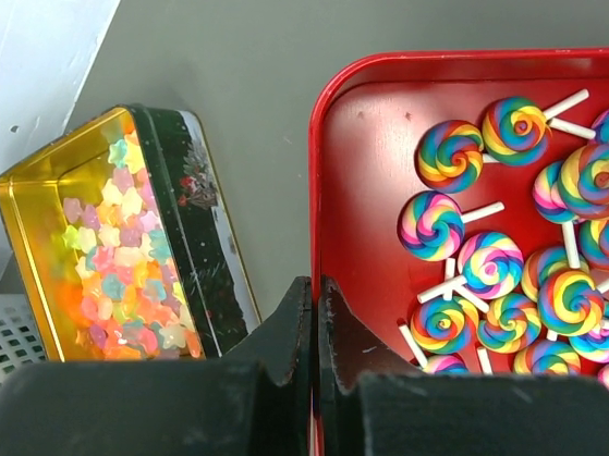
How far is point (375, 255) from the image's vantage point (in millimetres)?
178

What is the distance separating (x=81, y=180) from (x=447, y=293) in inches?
12.14

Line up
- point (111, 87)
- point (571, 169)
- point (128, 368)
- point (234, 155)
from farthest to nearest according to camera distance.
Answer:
point (111, 87) > point (234, 155) > point (571, 169) > point (128, 368)

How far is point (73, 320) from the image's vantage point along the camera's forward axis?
359 mm

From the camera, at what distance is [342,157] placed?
0.555 feet

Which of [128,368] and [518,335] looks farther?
[518,335]

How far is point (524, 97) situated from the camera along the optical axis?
0.541ft

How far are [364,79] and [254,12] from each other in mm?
141

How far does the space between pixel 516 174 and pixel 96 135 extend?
26.5cm

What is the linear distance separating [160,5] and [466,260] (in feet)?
0.867

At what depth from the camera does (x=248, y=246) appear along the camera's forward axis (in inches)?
11.44

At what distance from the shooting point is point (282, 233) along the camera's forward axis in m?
0.276

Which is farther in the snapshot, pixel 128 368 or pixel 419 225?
pixel 419 225

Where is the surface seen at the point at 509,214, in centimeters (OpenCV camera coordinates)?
(8.4, -0.5, 17.2)

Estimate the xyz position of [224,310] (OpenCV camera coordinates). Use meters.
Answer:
(-0.051, 0.053, 0.271)

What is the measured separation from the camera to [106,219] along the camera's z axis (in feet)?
1.121

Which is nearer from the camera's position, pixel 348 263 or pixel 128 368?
pixel 128 368

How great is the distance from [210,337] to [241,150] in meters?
0.121

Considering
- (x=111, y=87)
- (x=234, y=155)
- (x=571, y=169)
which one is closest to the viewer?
(x=571, y=169)

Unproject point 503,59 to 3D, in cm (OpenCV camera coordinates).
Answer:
(6.4, -5.4, 13.5)

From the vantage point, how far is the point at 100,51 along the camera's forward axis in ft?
1.078

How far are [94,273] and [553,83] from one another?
0.346 meters

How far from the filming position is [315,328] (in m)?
0.101
